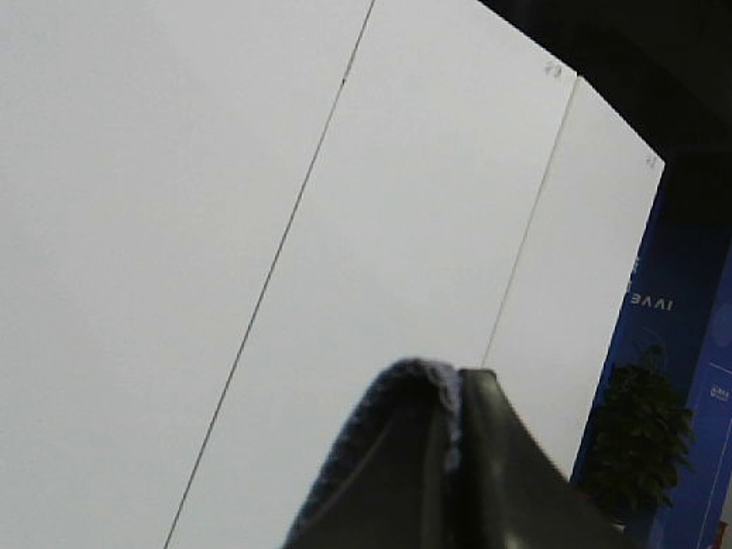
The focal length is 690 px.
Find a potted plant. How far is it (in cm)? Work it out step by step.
Position in the image: (641, 429)
Edge pixels: (629, 513), (654, 351)
Span in the image = √((654 - 629)² + (513 - 351)²) = 164 px
Real span ≈ 133.4 cm
Distance from the camera = focal length × real span / span in the image = 690 × 133.4 / 164 = 561.3 cm
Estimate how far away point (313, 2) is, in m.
0.93
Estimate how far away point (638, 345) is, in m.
6.15
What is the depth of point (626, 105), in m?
5.24
